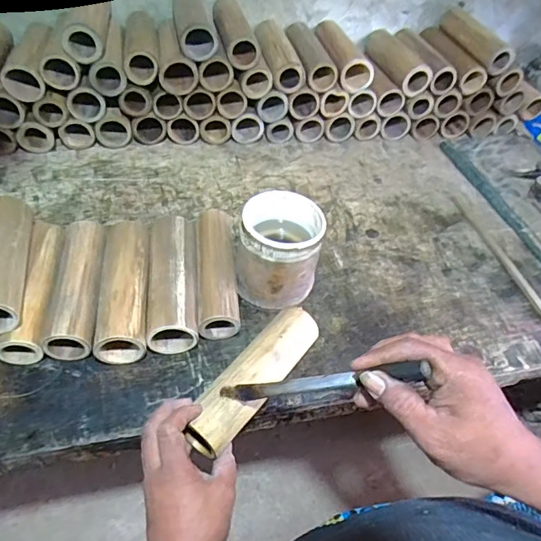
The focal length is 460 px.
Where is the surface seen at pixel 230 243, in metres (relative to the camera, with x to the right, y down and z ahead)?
(-0.053, -0.035, 0.606)

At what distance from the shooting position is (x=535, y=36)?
1001 millimetres

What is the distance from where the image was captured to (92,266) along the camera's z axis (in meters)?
0.558

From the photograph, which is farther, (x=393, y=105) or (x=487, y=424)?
(x=393, y=105)

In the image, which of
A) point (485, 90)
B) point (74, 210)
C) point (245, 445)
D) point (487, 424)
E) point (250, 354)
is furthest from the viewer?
point (245, 445)

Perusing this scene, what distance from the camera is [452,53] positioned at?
2.745 feet

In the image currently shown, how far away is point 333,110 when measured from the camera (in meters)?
0.822

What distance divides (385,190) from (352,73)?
0.672ft

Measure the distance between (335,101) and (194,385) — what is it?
55.4 centimetres

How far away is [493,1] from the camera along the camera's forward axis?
3.009 ft

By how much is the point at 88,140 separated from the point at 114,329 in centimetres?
42.4

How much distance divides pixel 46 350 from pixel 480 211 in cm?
67.7

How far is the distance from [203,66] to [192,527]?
2.070 feet

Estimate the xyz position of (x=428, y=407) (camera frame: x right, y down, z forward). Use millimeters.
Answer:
(109, 94, 318)

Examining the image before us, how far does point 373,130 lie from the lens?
0.894 meters

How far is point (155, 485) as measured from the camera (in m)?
0.397

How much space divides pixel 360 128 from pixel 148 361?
61.8 centimetres

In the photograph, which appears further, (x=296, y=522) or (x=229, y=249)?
(x=296, y=522)

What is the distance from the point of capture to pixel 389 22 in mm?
911

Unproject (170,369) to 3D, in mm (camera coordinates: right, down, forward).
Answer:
(-114, 113, 527)

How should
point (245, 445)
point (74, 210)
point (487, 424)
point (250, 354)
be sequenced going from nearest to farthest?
point (487, 424) → point (250, 354) → point (74, 210) → point (245, 445)

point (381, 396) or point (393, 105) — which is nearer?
point (381, 396)

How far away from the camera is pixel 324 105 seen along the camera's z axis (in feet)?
2.660
